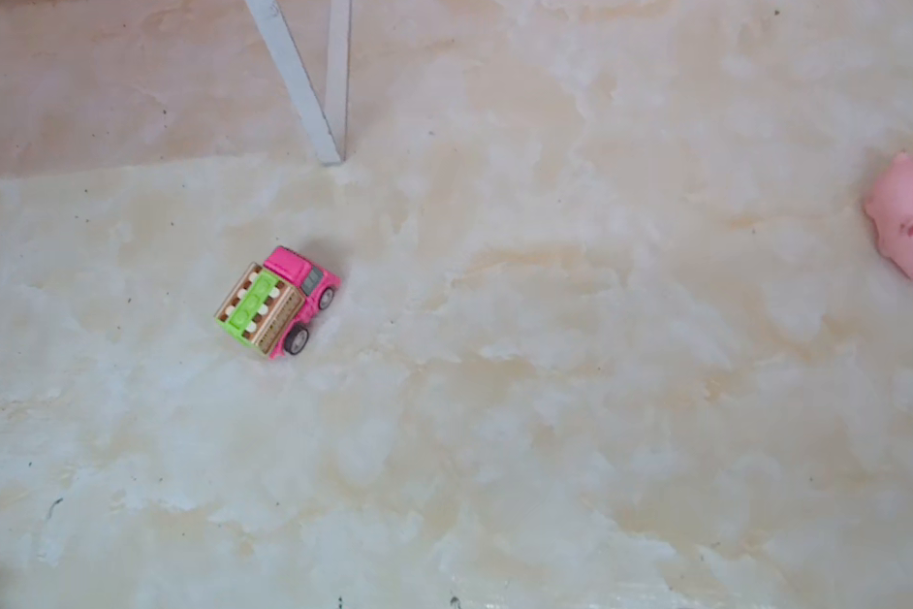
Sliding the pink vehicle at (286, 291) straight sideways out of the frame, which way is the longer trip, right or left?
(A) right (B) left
A
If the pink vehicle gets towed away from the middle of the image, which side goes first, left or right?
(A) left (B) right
A
